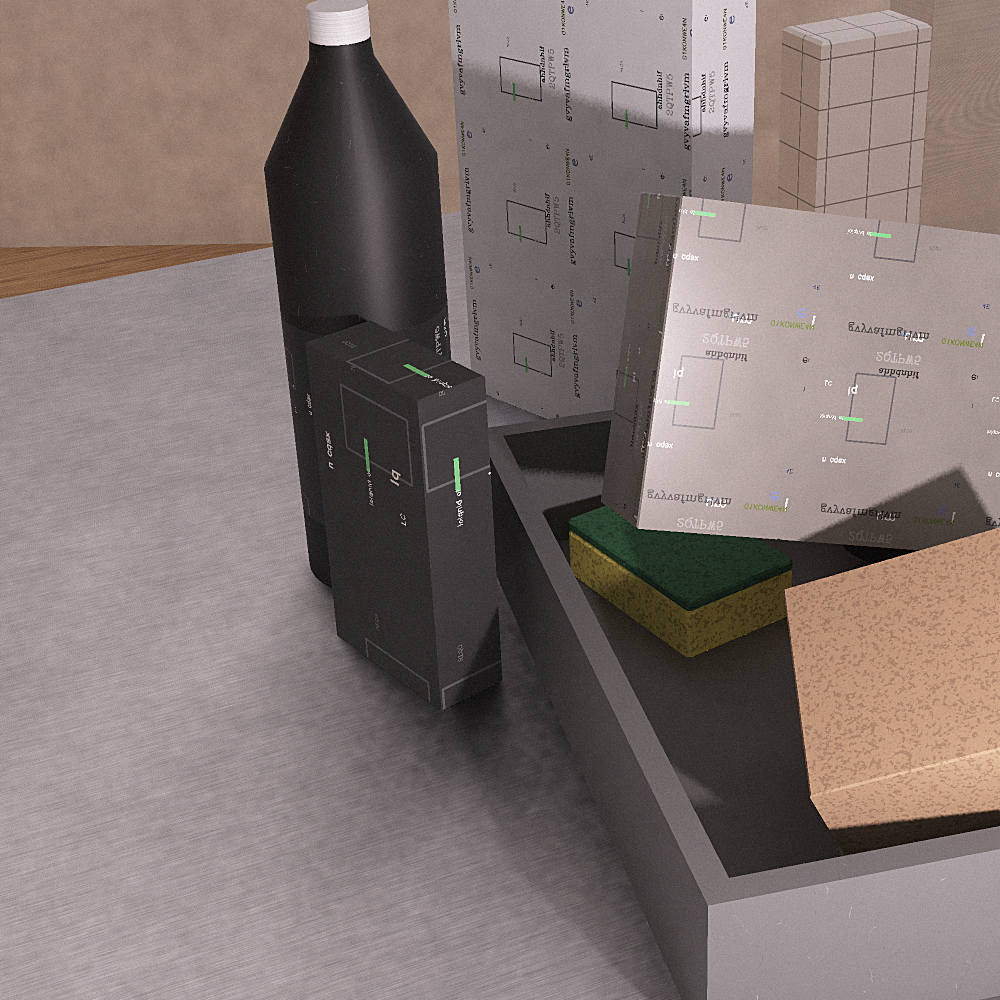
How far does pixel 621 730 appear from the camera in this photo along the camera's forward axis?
0.749 metres

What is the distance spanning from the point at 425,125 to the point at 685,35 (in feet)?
9.231

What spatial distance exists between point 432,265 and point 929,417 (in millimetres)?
261

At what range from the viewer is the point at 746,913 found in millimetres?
658

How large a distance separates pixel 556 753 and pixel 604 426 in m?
0.215

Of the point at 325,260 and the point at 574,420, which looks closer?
the point at 325,260

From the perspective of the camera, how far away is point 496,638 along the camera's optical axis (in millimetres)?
899

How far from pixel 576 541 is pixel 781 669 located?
0.137 m

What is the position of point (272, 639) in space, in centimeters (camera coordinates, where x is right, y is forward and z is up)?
(-12.0, 95.7, -7.4)

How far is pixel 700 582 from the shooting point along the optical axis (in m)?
0.915

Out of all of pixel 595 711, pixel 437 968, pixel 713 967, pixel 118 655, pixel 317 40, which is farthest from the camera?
pixel 118 655

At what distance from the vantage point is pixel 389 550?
34.57 inches

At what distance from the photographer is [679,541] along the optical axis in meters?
0.951

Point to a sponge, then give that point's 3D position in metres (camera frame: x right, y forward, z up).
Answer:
[681, 579], at (0.092, 0.918, -0.040)

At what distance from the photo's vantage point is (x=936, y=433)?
83.9 cm

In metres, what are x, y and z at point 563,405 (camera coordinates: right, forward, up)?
(0.040, 1.153, 0.060)

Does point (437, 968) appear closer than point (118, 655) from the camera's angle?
Yes

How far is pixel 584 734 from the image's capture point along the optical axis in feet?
2.712
